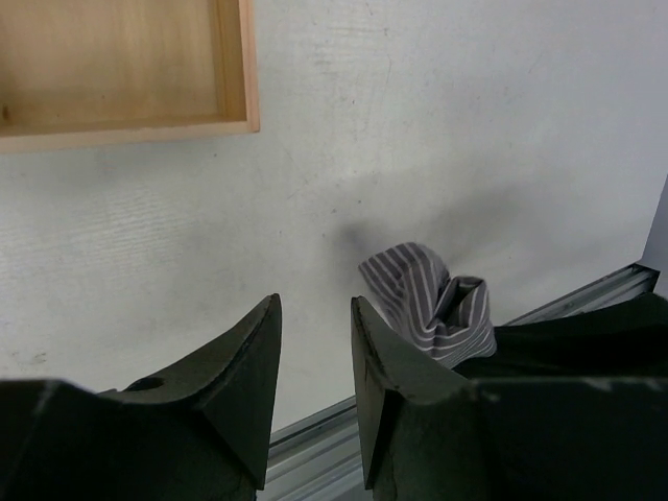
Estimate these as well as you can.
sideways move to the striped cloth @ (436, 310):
6 cm right.
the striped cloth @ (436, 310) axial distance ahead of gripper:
4 cm.
